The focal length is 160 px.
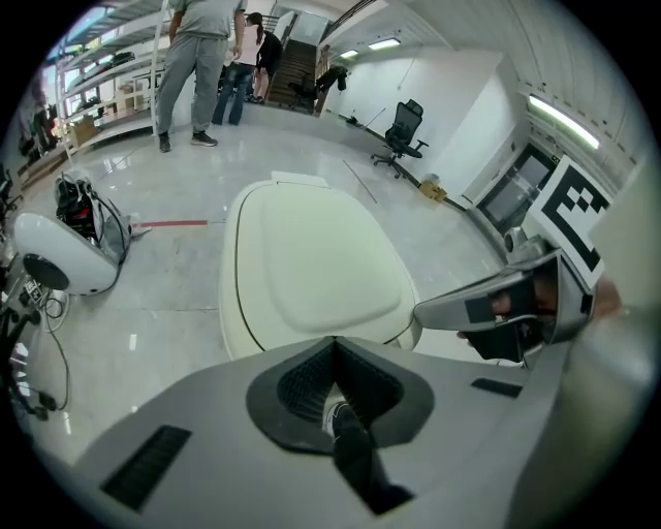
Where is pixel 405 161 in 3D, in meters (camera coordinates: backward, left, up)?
(-2.332, -1.315, 1.811)

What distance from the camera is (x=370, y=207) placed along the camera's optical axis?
44.68 inches

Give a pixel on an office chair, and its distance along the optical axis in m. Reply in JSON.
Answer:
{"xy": [402, 128], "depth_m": 1.769}

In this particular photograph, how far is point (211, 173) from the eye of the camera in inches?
30.70

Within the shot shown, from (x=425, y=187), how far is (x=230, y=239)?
110.91 inches

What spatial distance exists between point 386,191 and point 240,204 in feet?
5.445

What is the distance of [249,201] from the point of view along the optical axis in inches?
6.33

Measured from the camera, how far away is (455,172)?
6.812 feet

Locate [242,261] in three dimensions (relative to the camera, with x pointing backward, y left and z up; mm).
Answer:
(-126, 78, 2)

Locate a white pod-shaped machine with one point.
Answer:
(62, 254)

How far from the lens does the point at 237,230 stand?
0.140m

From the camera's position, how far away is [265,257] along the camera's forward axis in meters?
0.131

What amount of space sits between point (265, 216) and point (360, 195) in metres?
1.206

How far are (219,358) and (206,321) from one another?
0.118m

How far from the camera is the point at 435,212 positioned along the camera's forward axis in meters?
1.796

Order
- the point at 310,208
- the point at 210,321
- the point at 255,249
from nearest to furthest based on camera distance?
the point at 255,249 → the point at 310,208 → the point at 210,321

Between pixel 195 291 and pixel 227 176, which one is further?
pixel 227 176

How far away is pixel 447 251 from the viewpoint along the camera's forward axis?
1224 mm

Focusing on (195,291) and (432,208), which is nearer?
(195,291)
